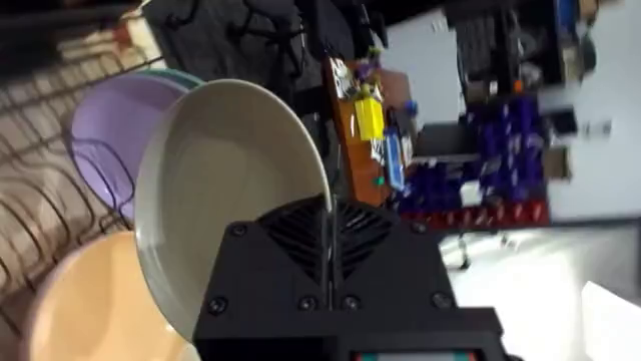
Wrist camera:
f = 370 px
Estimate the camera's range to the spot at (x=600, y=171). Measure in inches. Around 147.7in.
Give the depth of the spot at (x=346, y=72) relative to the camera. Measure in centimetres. Depth: 156.7cm.
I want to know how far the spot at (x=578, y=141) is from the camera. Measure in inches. Approximately 147.8in.
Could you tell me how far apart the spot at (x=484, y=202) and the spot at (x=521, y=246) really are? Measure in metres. I'd say 0.582m.
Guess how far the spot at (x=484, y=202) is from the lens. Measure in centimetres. It's about 398.9cm away.
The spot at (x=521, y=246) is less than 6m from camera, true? Yes
